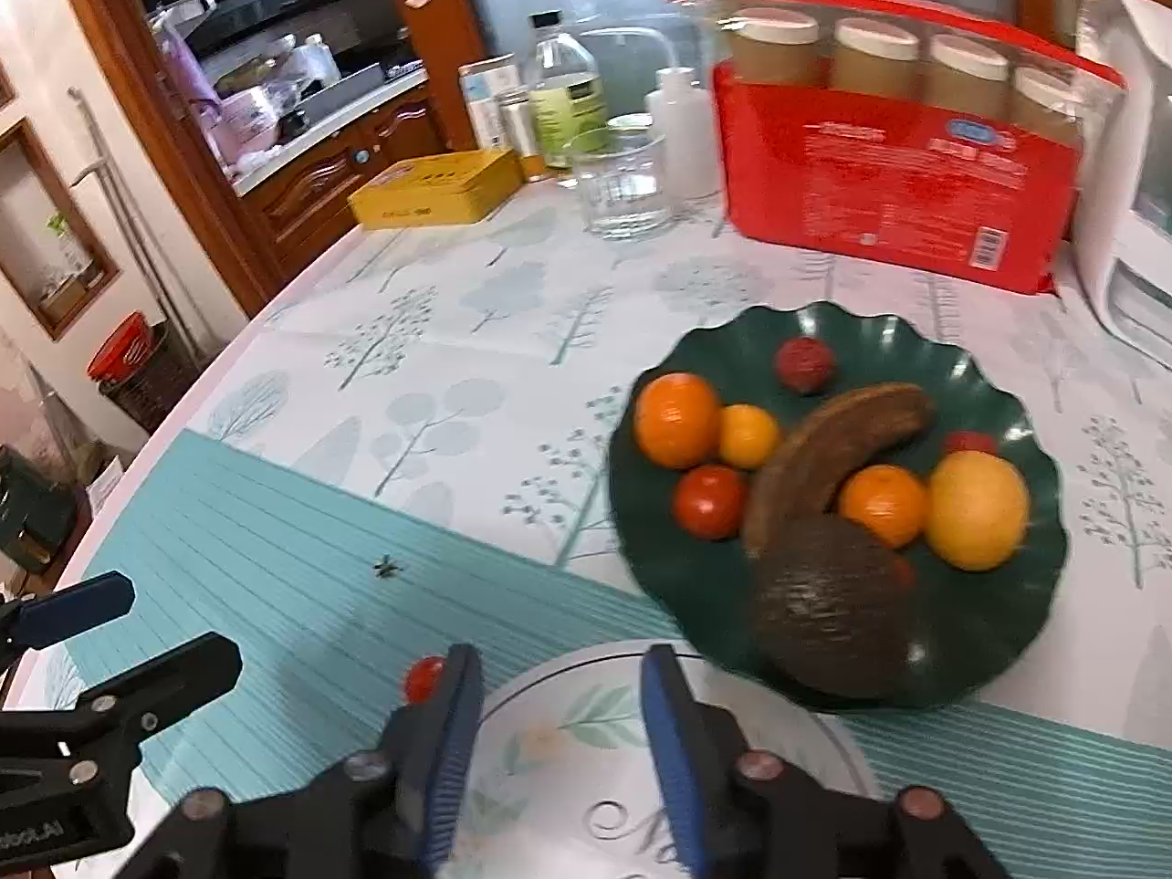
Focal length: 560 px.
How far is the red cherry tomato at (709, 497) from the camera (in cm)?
25.1
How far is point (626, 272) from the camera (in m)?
0.401
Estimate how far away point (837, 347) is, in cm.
29.3
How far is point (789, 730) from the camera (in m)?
0.204
